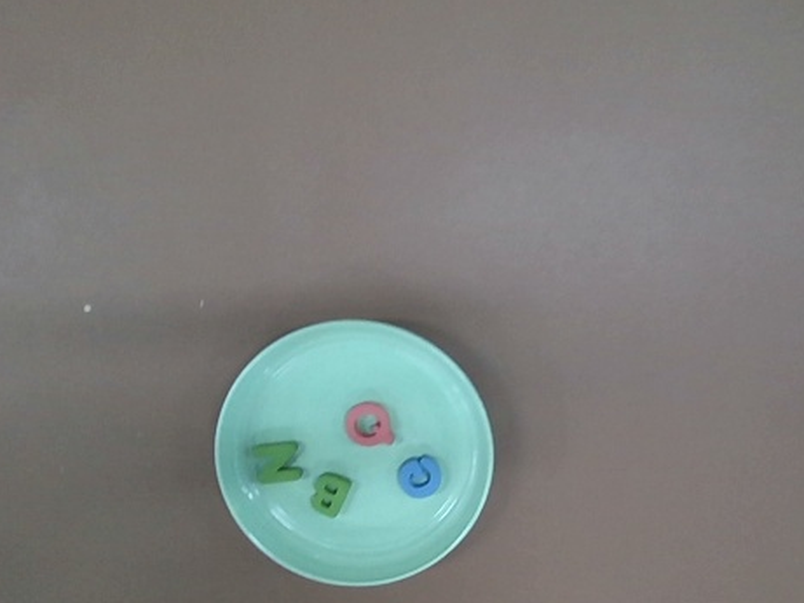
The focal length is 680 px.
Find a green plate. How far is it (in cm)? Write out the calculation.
Pixel: (356, 445)
Edges: (215, 453), (492, 453)
Apparent size = 492 - 215 = 277 px
True size ≈ 19.8 cm
Depth = focal length × true size / apparent size = 680 × 19.8 / 277 = 48.6 cm
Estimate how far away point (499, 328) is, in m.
0.49
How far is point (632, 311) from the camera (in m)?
0.49
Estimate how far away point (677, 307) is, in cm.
49.4
